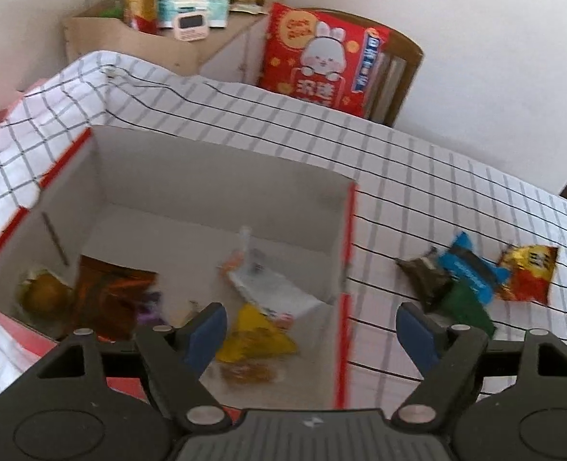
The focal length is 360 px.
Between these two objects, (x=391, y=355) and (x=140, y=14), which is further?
(x=140, y=14)

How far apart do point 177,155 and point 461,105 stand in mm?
1091

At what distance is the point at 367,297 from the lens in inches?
14.53

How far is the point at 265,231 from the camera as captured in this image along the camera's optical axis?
387 millimetres

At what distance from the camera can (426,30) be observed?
0.94 m

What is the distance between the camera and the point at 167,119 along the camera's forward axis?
0.52m

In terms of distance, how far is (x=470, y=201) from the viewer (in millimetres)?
497

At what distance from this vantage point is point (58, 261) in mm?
313

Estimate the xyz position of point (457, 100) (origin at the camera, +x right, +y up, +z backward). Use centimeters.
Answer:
(59.1, 44.7, -107.6)

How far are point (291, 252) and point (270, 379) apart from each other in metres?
0.14

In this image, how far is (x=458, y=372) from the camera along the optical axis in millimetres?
70

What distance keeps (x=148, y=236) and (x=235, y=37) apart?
0.58 metres

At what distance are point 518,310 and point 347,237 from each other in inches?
11.01

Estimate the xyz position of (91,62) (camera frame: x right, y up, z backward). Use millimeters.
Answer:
(-339, 285, -512)

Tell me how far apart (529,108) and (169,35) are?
1157 millimetres

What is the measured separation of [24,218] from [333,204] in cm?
28.4

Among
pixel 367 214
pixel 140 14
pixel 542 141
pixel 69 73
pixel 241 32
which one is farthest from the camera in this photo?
pixel 542 141

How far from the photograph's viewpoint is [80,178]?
1.059 ft

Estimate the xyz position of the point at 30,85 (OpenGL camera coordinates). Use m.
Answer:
(-0.532, 0.292, -0.564)

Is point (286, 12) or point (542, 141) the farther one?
point (542, 141)

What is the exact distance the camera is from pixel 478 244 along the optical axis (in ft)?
1.45

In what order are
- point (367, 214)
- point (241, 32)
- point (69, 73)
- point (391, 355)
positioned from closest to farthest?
1. point (391, 355)
2. point (367, 214)
3. point (69, 73)
4. point (241, 32)

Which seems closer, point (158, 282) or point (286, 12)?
point (158, 282)
